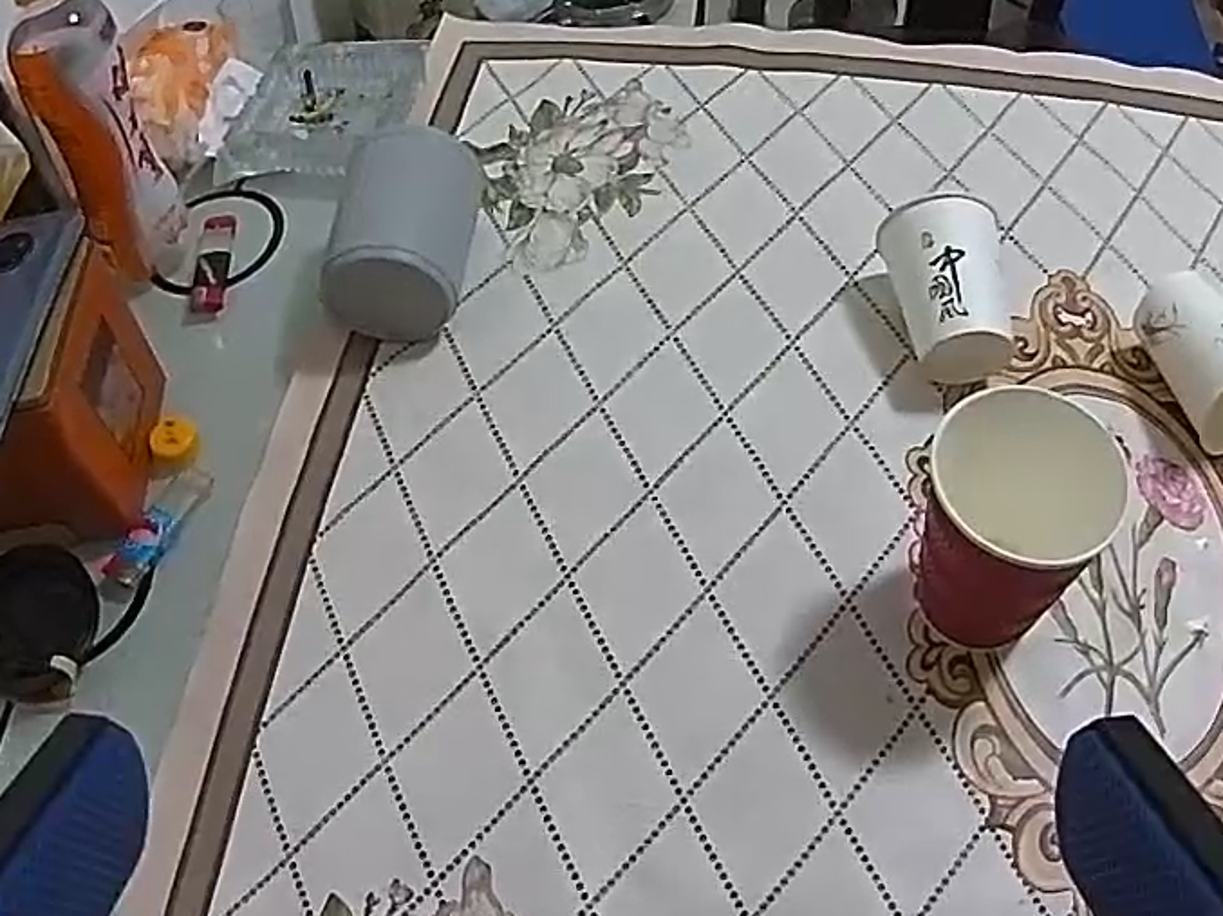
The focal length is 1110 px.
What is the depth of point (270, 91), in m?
0.75
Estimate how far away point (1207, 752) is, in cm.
44.8
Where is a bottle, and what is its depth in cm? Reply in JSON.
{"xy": [67, 49], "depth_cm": 55.2}
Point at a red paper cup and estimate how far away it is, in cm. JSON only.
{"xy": [1021, 465], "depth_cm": 44.2}
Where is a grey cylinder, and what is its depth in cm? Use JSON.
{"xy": [400, 244], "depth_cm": 58.4}
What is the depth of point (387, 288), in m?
0.60
